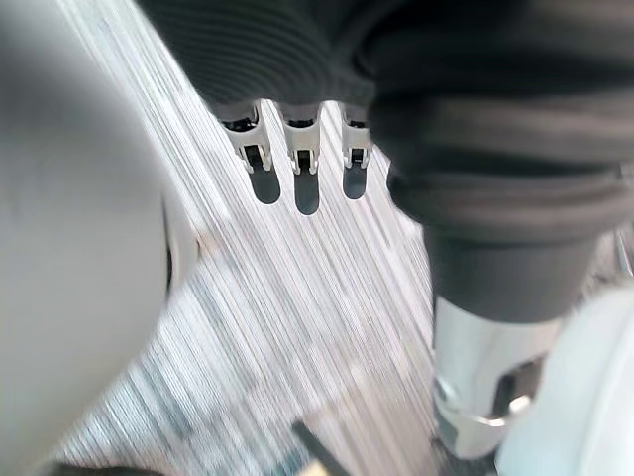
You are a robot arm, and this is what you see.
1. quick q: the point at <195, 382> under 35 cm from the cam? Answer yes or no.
no
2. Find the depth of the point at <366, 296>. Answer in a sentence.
In this image, the depth of the point at <366, 296> is roughly 69.8 cm.
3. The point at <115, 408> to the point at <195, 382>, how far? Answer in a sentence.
The actual distance between the point at <115, 408> and the point at <195, 382> is close to 11.9 cm.
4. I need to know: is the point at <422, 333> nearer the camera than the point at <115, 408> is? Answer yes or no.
no
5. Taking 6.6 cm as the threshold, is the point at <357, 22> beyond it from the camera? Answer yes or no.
no
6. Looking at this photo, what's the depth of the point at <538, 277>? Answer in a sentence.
The distance between the camera and the point at <538, 277> comes out to 5.4 cm.
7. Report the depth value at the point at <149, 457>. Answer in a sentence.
The point at <149, 457> is at a depth of 48.5 cm.
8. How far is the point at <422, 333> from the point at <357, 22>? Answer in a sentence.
The segment joining the point at <422, 333> and the point at <357, 22> has a length of 79.7 cm.
